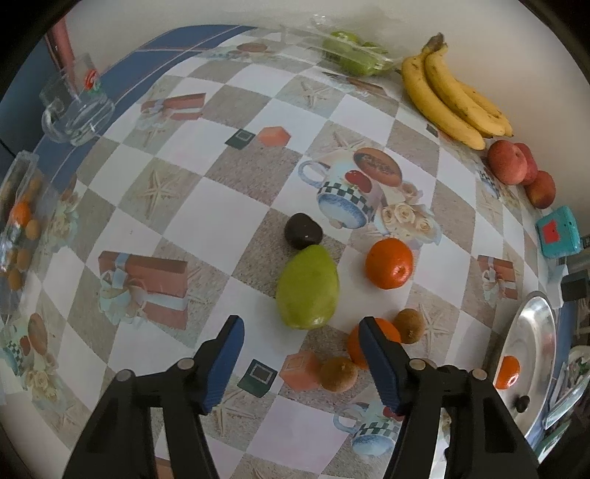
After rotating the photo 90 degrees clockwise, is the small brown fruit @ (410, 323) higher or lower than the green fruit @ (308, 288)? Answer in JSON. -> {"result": "lower"}
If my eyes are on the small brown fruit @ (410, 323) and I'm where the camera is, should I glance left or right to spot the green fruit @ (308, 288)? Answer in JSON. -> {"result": "left"}
